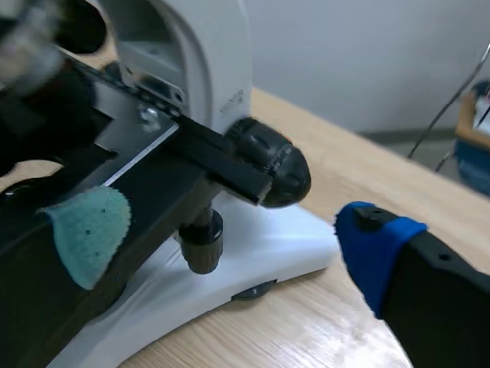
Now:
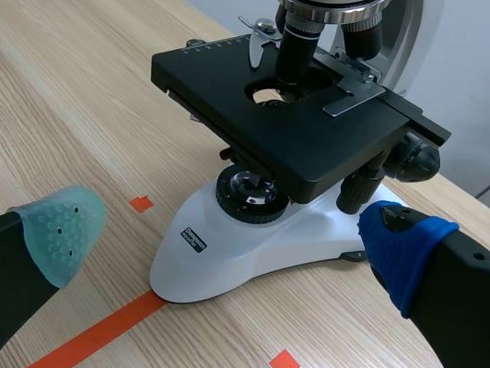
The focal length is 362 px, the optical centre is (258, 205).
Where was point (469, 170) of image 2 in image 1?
[425, 90]
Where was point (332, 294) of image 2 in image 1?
[230, 347]
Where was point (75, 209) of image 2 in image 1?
out of view
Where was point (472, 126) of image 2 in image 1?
[419, 43]
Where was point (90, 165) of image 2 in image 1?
out of view
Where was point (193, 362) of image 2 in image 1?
out of view
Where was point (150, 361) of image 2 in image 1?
out of view
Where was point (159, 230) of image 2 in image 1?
hidden
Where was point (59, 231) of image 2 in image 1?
on the gripper
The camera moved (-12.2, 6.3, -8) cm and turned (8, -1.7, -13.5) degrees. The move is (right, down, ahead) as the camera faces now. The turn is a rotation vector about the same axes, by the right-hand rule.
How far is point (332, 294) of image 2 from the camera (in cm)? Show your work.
Match in image 1: (230, 347)
Lens distortion: small
Corrected for the turn = (230, 347) rotated by (-8, 1.7, 13.5) degrees = (199, 398)
Parallax in x = 199 - 332 = -133 px
Pixels from centre = 199 - 258 = -59 px
Depth = (focal length * move right - pixels from centre * move ahead) / parallax = (362 * (-12.2) - (-59) * (-8)) / (-133) = (-4416.4 - 472) / (-133) = -4888.4 / (-133) = 36.8 cm
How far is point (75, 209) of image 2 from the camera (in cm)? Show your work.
Match in image 1: out of view, so can't triangulate
Depth ≈ 10.4 cm
